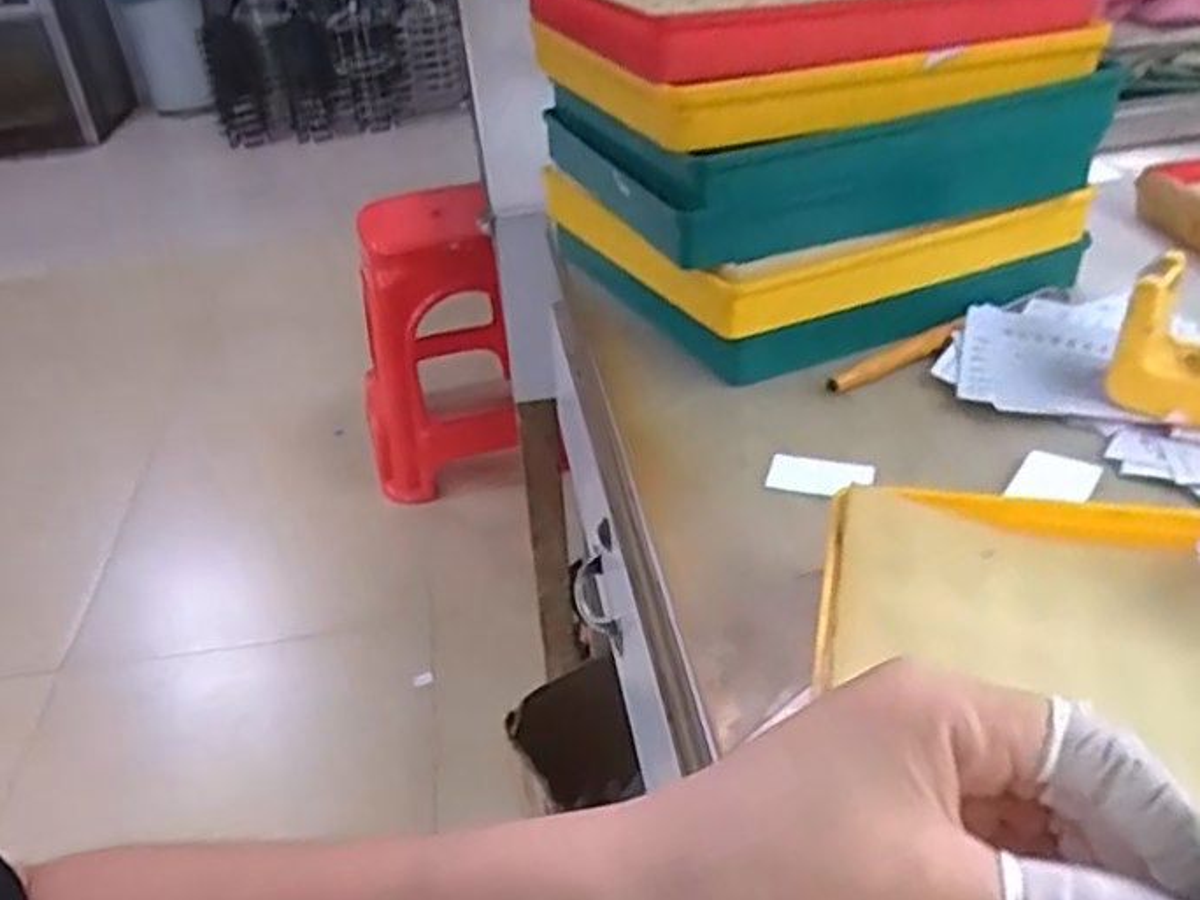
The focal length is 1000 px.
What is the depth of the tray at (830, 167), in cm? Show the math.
Opposite edges: (548, 149), (1109, 127)
Physical size ≈ 37.2 cm
Size in the image = sqrt((1109 - 548)^2 + (149 - 127)^2) = 561 px
Distance from the camera = focal length * physical size / size in the image = 1000 * 37.2 / 561 = 66.3 cm
